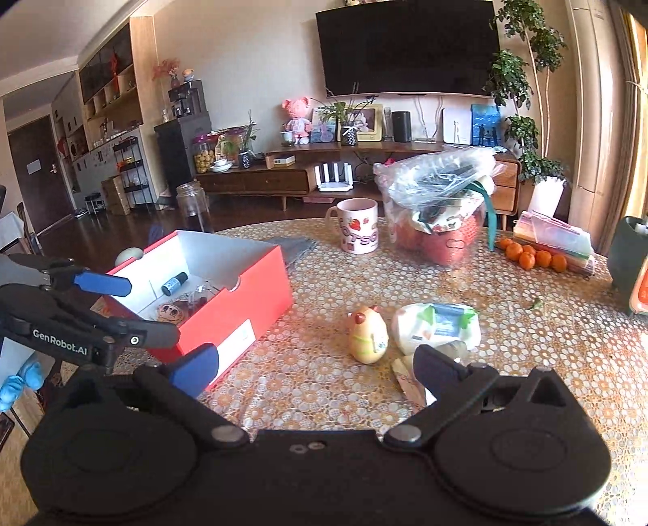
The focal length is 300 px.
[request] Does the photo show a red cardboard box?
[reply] Yes.
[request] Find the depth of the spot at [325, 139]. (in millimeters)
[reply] About 2049 millimeters.
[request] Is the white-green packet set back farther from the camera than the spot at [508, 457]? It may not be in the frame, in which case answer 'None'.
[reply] Yes.
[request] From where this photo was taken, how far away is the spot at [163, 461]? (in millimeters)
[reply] About 43 millimeters.
